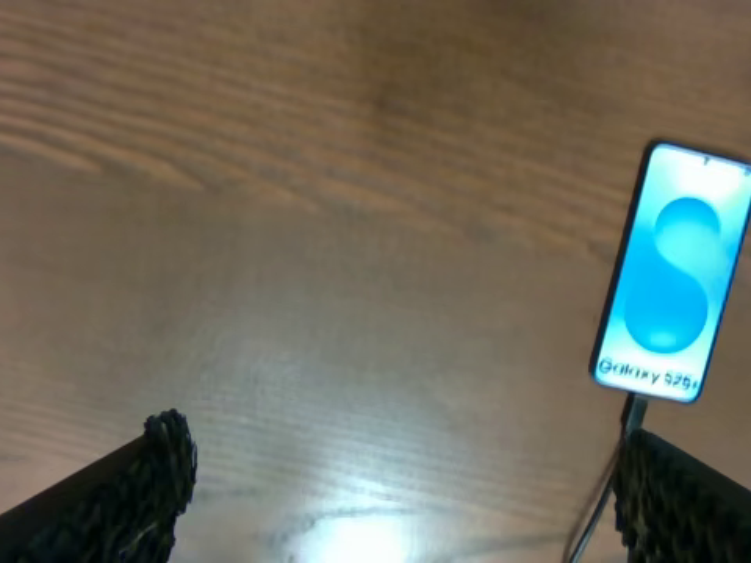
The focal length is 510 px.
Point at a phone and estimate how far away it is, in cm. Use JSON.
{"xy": [698, 185], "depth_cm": 31.6}
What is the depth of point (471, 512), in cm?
33.6
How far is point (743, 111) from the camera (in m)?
0.324
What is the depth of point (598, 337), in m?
0.330
